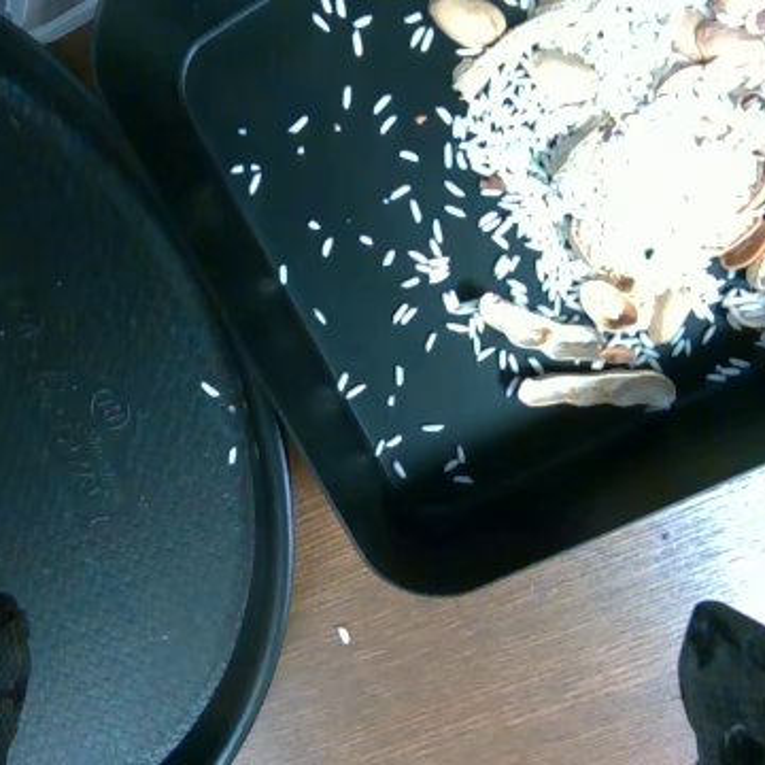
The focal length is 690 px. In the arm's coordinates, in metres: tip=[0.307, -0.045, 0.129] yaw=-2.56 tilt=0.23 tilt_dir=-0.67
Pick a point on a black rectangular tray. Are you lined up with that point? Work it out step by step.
Black rectangular tray: pixel (217, 71)
Spot straight below the gripper: (383, 403)
Gap right in the image ≈ -0.051 m
Gap up in the image ≈ 0.101 m
Image right, in the arm's axes = (cos(yaw), sin(yaw)) = (cos(-2.56), sin(-2.56)) = (-0.836, -0.549)
Image up, in the arm's axes = (-sin(yaw), cos(yaw)) = (0.549, -0.836)
Move = gap right × image right + gap up × image up = -0.051 × (-0.836, -0.549) + 0.101 × (0.549, -0.836) = (0.098, -0.056) m
New position = tip + move = (0.307, -0.045) + (0.098, -0.056) = (0.405, -0.101) m
Distance to move = √(0.098² + (-0.056)²) = 0.113 m
Lined up (within 0.02 m)? 0.113 ≥ 0.02, so no
